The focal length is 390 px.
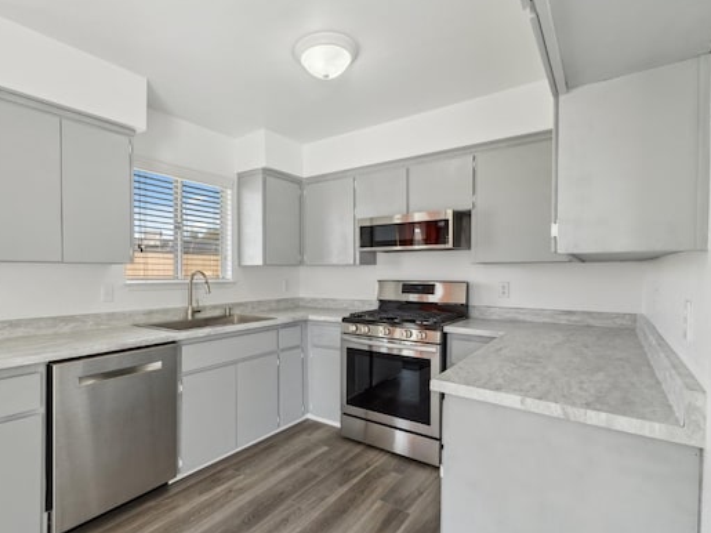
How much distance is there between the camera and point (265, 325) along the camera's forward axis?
9.79 ft

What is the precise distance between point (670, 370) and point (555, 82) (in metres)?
0.94

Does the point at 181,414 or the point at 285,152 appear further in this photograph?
the point at 285,152

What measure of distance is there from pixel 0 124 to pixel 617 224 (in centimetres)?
270

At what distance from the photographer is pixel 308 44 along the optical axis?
208 centimetres

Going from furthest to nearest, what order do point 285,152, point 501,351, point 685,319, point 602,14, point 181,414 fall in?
1. point 285,152
2. point 181,414
3. point 501,351
4. point 685,319
5. point 602,14

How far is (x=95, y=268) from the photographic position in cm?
247

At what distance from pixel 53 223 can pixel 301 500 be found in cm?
211

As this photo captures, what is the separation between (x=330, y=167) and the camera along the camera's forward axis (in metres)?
3.68

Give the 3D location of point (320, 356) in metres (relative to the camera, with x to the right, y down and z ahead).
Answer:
(-0.32, 0.79, 3.36)

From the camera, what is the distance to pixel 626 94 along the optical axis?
1.28m

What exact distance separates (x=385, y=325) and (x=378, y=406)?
2.07 ft

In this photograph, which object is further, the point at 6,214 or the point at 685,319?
the point at 6,214

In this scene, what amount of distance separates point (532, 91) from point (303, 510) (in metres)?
3.00

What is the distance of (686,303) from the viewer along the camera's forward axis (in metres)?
1.33

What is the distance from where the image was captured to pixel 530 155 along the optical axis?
108 inches

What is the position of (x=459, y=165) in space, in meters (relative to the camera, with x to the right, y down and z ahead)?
(0.76, -0.76, 3.02)

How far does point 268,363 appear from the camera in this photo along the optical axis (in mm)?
3027

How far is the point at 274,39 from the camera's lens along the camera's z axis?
2078mm

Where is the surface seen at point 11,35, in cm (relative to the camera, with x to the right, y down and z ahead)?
(-173, -116, 182)

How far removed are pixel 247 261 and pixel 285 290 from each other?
67cm

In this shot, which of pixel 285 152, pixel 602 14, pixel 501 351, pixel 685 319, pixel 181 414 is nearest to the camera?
pixel 602 14

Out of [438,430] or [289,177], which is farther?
[289,177]
